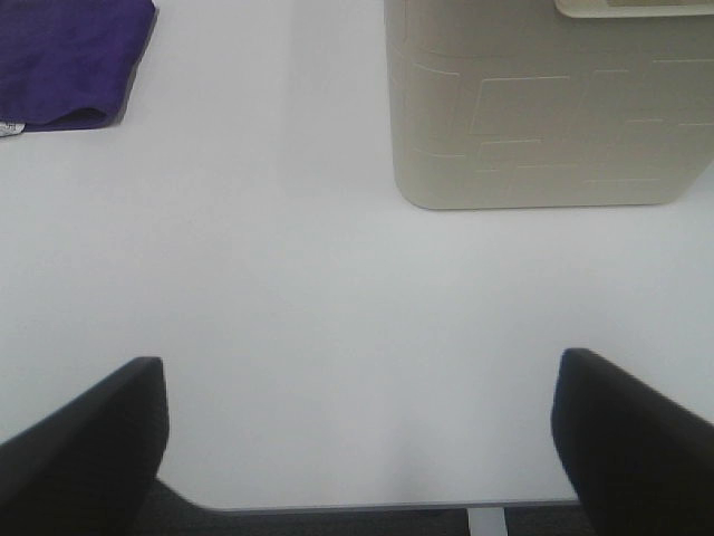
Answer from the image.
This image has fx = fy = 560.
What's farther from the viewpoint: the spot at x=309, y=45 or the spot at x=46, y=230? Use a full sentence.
Checking the spot at x=309, y=45 against the spot at x=46, y=230, the farther from the camera turns out to be the spot at x=309, y=45.
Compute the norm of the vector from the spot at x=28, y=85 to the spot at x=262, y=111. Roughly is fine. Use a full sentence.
The direct distance between the spot at x=28, y=85 and the spot at x=262, y=111 works out to 20 centimeters.
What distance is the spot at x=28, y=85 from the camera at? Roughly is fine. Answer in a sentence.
The distance from the camera to the spot at x=28, y=85 comes out to 48 centimeters.
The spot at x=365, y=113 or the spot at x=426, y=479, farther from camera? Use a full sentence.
Comparing the spot at x=365, y=113 with the spot at x=426, y=479, the object at greater depth is the spot at x=365, y=113.
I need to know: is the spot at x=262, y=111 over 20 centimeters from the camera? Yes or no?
Yes.
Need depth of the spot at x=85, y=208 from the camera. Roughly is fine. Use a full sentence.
From the viewpoint of this photo, the spot at x=85, y=208 is 42 centimeters away.
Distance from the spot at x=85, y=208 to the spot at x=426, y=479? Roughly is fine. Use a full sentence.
The straight-line distance between the spot at x=426, y=479 and the spot at x=85, y=208 is 31 centimeters.
